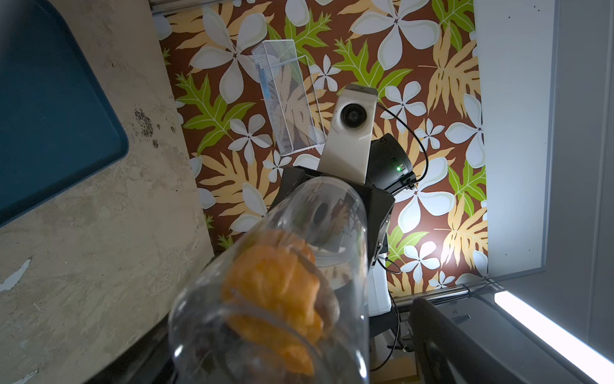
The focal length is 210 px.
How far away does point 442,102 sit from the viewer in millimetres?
687

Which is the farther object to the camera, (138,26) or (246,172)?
(246,172)

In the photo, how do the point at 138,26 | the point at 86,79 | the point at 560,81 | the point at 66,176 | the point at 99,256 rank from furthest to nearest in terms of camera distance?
the point at 560,81, the point at 138,26, the point at 86,79, the point at 99,256, the point at 66,176

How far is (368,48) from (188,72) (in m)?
0.56

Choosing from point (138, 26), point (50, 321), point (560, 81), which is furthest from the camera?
point (560, 81)

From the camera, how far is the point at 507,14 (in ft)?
2.18

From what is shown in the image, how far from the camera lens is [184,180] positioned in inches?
23.39

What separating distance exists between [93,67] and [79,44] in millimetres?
32

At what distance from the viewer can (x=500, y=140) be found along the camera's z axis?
0.72 meters

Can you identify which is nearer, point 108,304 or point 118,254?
point 108,304

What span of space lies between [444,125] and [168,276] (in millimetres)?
864

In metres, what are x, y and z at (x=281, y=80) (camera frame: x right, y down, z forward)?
(-0.074, -0.321, 0.672)

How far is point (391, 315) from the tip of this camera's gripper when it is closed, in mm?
416

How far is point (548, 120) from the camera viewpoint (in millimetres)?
730

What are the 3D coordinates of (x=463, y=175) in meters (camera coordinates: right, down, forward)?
(0.533, -0.044, 0.723)

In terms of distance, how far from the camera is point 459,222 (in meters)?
0.75

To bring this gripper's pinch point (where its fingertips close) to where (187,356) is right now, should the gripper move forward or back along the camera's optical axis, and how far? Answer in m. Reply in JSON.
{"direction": "back", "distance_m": 0.043}

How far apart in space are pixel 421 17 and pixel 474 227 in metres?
0.67

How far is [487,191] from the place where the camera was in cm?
74.2

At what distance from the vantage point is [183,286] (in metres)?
0.51

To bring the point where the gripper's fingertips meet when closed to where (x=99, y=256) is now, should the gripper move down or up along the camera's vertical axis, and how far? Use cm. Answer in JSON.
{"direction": "down", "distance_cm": 4.4}

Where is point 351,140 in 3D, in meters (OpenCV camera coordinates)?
(0.042, -0.043, 0.197)

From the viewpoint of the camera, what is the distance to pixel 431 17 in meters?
0.66

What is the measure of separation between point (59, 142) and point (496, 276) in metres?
1.25

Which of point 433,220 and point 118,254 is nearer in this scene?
point 118,254

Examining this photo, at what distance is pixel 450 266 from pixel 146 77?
106.1cm

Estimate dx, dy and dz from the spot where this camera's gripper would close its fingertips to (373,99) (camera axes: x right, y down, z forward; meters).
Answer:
(0.056, -0.120, 0.081)
